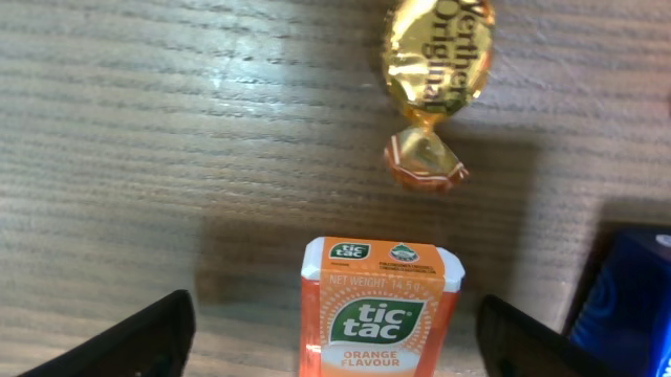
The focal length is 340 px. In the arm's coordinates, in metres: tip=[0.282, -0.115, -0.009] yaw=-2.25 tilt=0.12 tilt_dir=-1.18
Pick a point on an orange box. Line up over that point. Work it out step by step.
Orange box: at (380, 298)
Where the gripper would land: (328, 314)
Offset right in the image ≈ 0.012 m
Offset up in the image ≈ 0.014 m
Image right, in the arm's axes = (cos(yaw), sin(yaw)) = (cos(-2.25), sin(-2.25)) = (-0.628, -0.778)
Image up, in the arm's axes = (-sin(yaw), cos(yaw)) = (0.778, -0.628)
Move = offset right × image right + offset up × image up = 0.012 × (-0.628, -0.778) + 0.014 × (0.778, -0.628) = (0.003, -0.018) m
Target = tip + move = (0.282, -0.115) + (0.003, -0.018) = (0.285, -0.133) m
Length of the move = √(0.003² + (-0.018)²) = 0.018 m
Lined up to begin with (within 0.02 m)? 0.018 < 0.02, so yes
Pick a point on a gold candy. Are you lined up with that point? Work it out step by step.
Gold candy: at (432, 57)
Where the gripper would land: (328, 314)
Offset right in the image ≈ 0.021 m
Offset up in the image ≈ 0.067 m
Image right, in the arm's axes = (cos(yaw), sin(yaw)) = (cos(-2.25), sin(-2.25)) = (-0.628, -0.778)
Image up, in the arm's axes = (-sin(yaw), cos(yaw)) = (0.778, -0.628)
Move = offset right × image right + offset up × image up = 0.021 × (-0.628, -0.778) + 0.067 × (0.778, -0.628) = (0.039, -0.058) m
Target = tip + move = (0.282, -0.115) + (0.039, -0.058) = (0.321, -0.173) m
Length of the move = √(0.039² + (-0.058)²) = 0.070 m
Lined up (within 0.02 m)? 0.070 ≥ 0.02, so no
